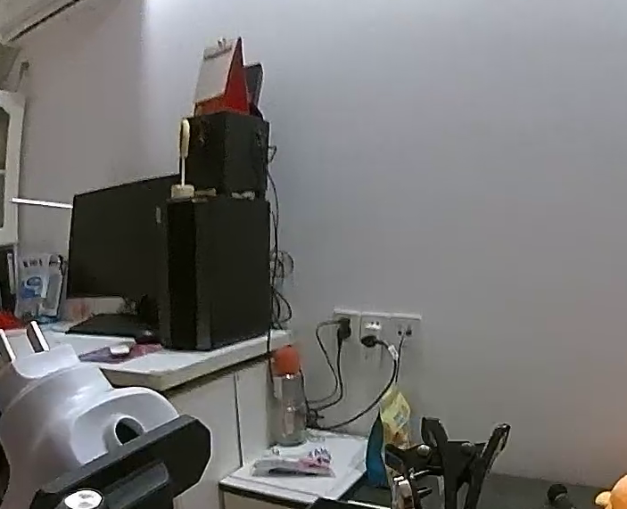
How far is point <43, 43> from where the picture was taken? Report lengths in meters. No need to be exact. 2.2 m from the camera.
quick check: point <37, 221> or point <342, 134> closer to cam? That's point <342, 134>.
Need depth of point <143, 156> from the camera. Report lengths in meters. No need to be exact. Close to 1.8 m.
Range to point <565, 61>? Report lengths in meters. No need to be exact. 1.2 m.
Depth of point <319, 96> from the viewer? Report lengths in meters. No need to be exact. Approximately 1.5 m.
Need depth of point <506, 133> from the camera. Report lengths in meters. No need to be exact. It's roughly 1.3 m from the lens.
